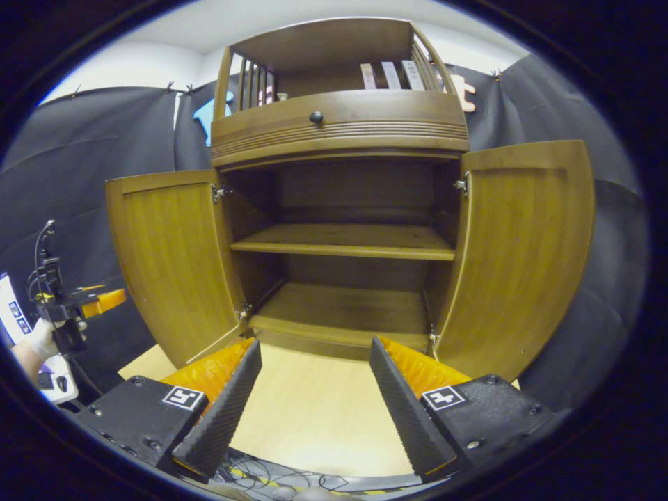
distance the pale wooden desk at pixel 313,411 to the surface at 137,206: 63.0cm
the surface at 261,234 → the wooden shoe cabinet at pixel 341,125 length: 42.0cm
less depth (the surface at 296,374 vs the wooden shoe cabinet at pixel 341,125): The wooden shoe cabinet at pixel 341,125
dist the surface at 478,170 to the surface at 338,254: 33.4cm
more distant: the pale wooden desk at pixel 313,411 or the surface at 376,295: The surface at 376,295
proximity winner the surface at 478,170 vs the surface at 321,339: The surface at 478,170
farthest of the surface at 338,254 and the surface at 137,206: The surface at 338,254
